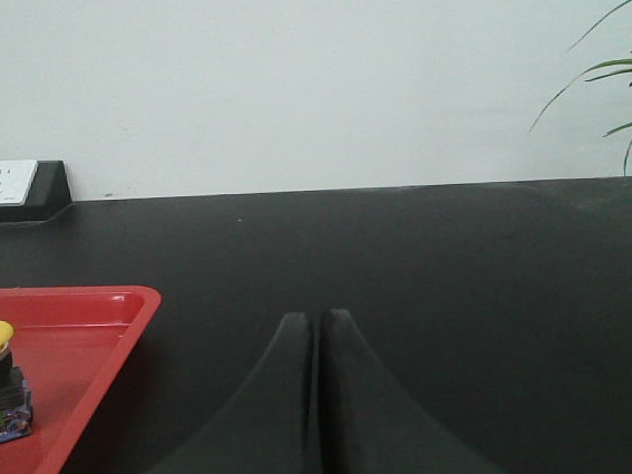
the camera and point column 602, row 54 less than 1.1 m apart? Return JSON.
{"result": true}
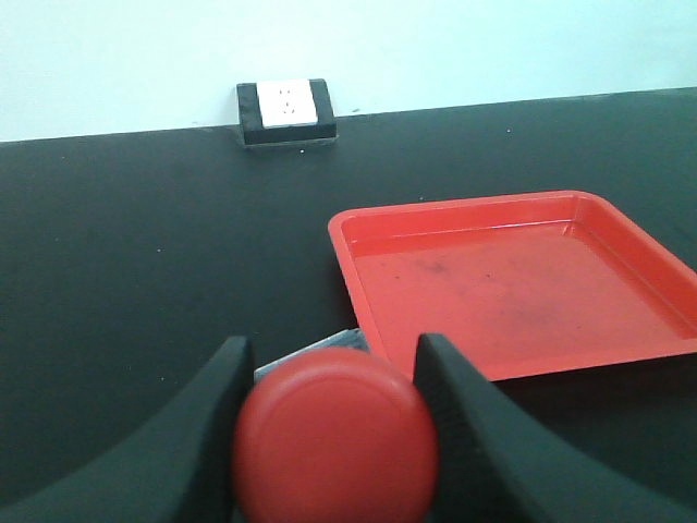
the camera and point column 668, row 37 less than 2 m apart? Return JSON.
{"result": true}
